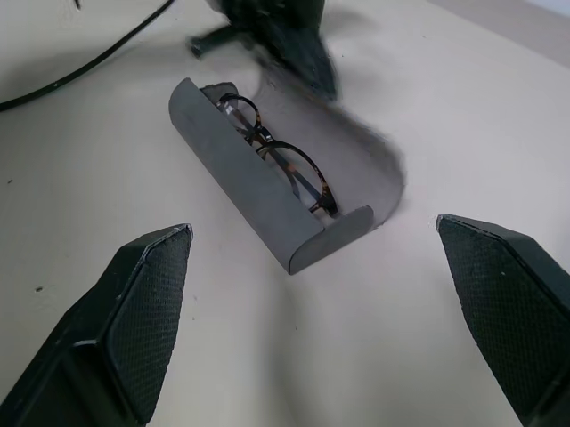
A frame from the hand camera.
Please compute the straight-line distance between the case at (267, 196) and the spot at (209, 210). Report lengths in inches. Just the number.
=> 1.8
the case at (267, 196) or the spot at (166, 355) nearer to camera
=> spot at (166, 355)
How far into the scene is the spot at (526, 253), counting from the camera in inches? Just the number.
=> 2.8
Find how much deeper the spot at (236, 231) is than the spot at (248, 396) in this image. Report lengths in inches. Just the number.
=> 2.4
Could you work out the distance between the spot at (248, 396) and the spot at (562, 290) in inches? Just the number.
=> 4.7
